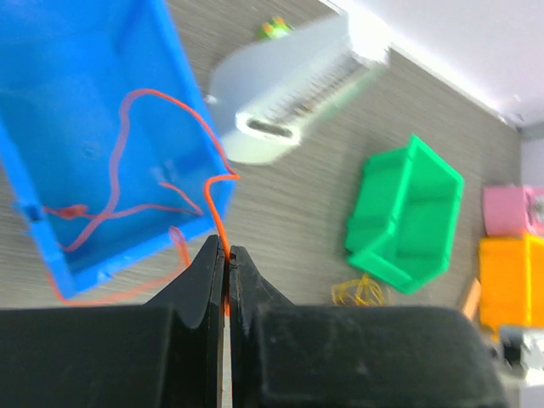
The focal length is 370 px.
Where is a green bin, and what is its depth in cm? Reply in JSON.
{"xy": [408, 231], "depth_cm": 54.6}
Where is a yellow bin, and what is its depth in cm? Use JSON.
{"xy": [521, 261], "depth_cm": 59.0}
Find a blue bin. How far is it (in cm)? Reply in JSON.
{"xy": [50, 57], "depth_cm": 34.2}
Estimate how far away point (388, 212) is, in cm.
44.6
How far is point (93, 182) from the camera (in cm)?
35.0
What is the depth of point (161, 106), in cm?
33.4
